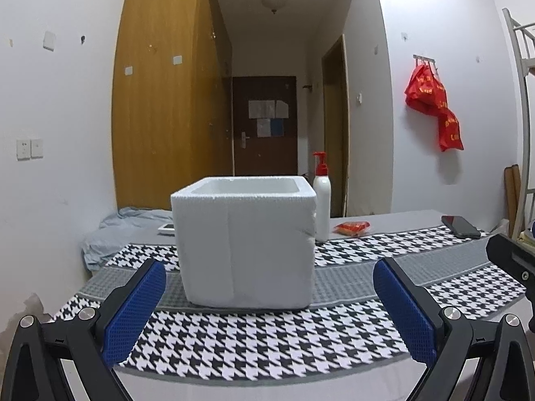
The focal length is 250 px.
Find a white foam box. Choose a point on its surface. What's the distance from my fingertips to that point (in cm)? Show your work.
Where the fingertips would meet: at (268, 252), depth ≈ 13.1 cm
White foam box: at (245, 233), depth ≈ 29.6 cm
Forward = object depth - fingertip depth = 29.6 - 13.1 = 16.5 cm
Right of the fingertips ≈ -2.7 cm
Down from the fingertips ≈ 2.1 cm
Straight-line distance = √(forward² + right² + down²) = √(16.5² + (-2.7)² + 2.1²) = 16.9 cm
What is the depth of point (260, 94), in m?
3.909
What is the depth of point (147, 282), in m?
0.090
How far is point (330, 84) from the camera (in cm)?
282.6
